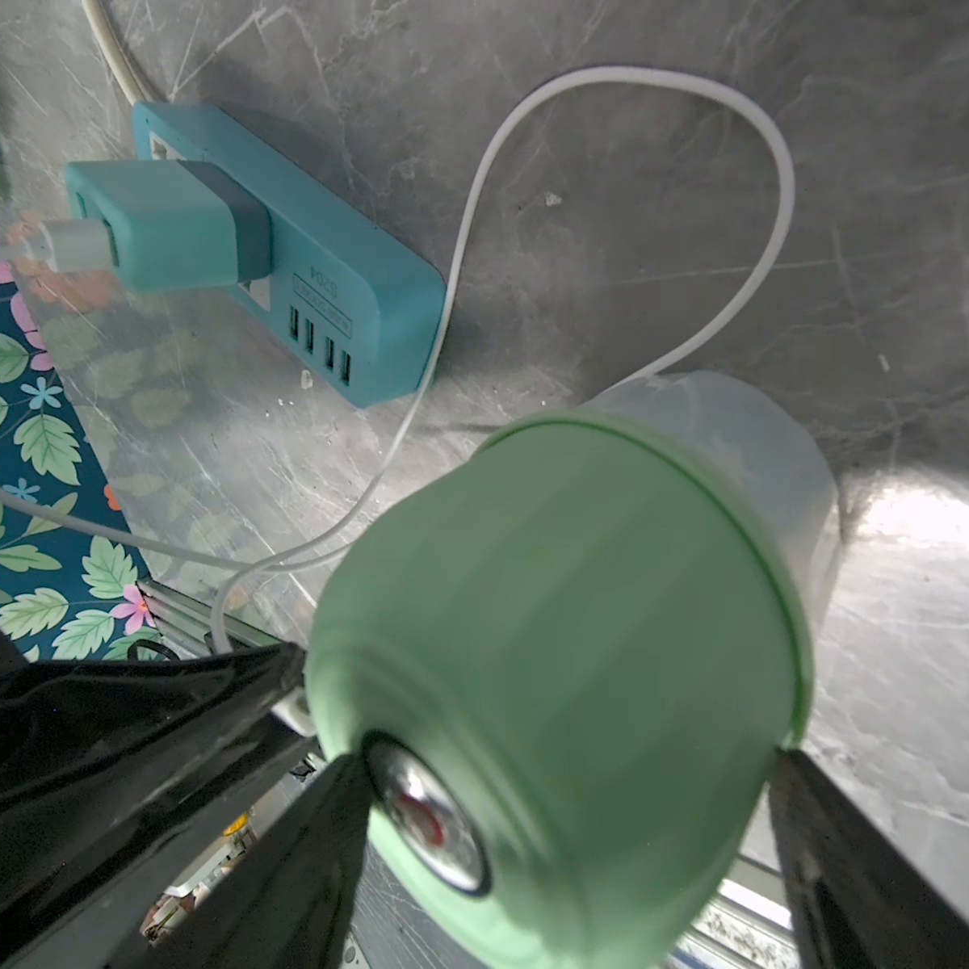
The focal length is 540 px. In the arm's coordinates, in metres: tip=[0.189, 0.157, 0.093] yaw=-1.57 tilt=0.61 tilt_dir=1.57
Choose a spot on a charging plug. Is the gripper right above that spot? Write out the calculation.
Charging plug: at (189, 230)
Where the gripper would land: (559, 782)
Offset right in the picture: about -0.174 m
Offset up in the picture: about 0.075 m
Picture right, in the arm's axes = (cos(yaw), sin(yaw)) = (cos(-1.57), sin(-1.57)) = (0.001, -1.000)
Picture up, in the arm's axes = (-sin(yaw), cos(yaw)) = (1.000, 0.001)
Move = offset right * picture right + offset up * picture up = -0.174 * (0.001, -1.000) + 0.075 * (1.000, 0.001) = (0.075, 0.174) m
Target = tip + move = (0.189, 0.157) + (0.075, 0.174) = (0.264, 0.331) m
Distance to move = sqrt(0.075^2 + 0.174^2) = 0.189 m
Lined up (within 0.02 m)? 0.189 >= 0.02, so no
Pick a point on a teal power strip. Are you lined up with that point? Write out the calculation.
Teal power strip: at (346, 297)
Where the gripper would land: (559, 782)
Offset right in the picture: about -0.129 m
Offset up in the picture: about 0.056 m
Picture right, in the arm's axes = (cos(yaw), sin(yaw)) = (cos(-1.57), sin(-1.57)) = (0.001, -1.000)
Picture up, in the arm's axes = (-sin(yaw), cos(yaw)) = (1.000, 0.001)
Move = offset right * picture right + offset up * picture up = -0.129 * (0.001, -1.000) + 0.056 * (1.000, 0.001) = (0.056, 0.129) m
Target = tip + move = (0.189, 0.157) + (0.056, 0.129) = (0.245, 0.286) m
Distance to move = sqrt(0.056^2 + 0.129^2) = 0.141 m
Lined up (within 0.02 m)? 0.141 >= 0.02, so no
